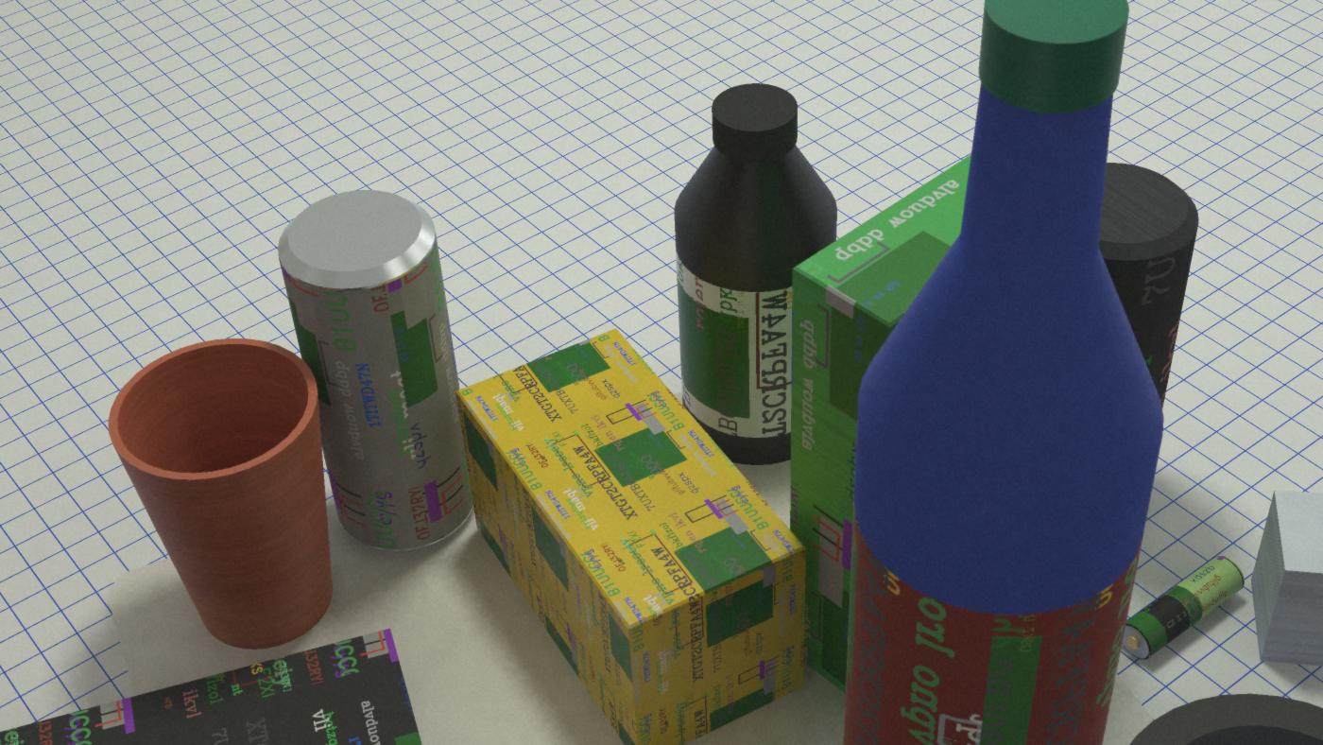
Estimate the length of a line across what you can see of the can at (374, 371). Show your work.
Physical span ≈ 4.8 cm
Endpoints: (317, 383), (453, 355)
Span in pixels = √((453 − 317)² + (383 − 355)²) = 139 px
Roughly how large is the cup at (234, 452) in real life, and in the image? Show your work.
Physical span ≈ 10.9 cm
Endpoints: (181, 348), (319, 619)
Span in pixels = √((319 − 181)² + (619 − 348)²) = 304 px
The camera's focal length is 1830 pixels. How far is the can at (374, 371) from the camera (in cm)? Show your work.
Distance from the camera = focal length × physical span / span in pixels = 1830 × 4.8 / 139 = 63.2 cm
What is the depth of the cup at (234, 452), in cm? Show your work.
Distance from the camera = focal length × physical span / span in pixels = 1830 × 10.9 / 304 = 65.6 cm
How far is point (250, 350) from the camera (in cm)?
63.2
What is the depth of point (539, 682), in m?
0.638
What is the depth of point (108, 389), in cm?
76.4
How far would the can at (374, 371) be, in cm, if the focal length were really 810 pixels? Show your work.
Distance from the camera = focal length × physical span / span in pixels = 810 × 4.8 / 139 = 28.0 cm
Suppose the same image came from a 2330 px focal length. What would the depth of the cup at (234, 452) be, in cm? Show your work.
Distance from the camera = focal length × physical span / span in pixels = 2330 × 10.9 / 304 = 83.5 cm
